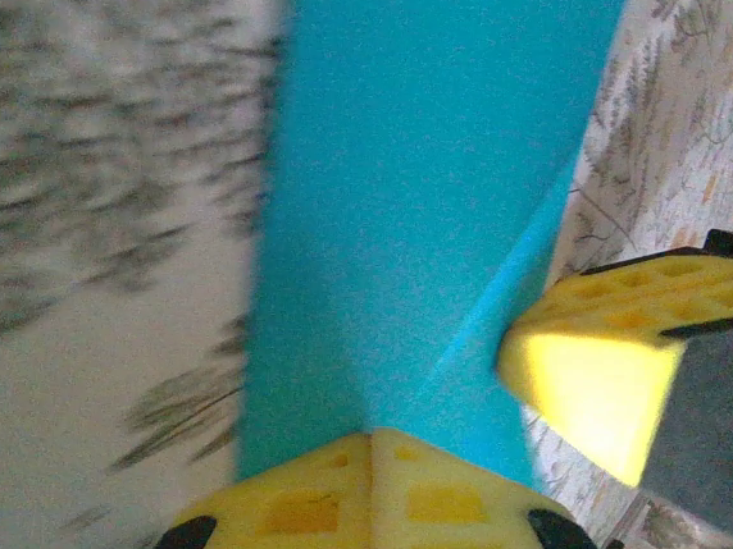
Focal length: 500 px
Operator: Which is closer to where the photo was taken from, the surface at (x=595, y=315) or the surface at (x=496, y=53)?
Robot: surface at (x=496, y=53)
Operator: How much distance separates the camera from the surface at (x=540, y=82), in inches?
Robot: 4.0
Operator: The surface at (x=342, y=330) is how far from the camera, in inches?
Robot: 3.1
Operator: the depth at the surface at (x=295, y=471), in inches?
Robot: 3.0
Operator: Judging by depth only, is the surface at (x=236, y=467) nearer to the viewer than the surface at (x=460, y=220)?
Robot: Yes
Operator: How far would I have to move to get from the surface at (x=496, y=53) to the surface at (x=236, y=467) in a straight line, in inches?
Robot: 3.2
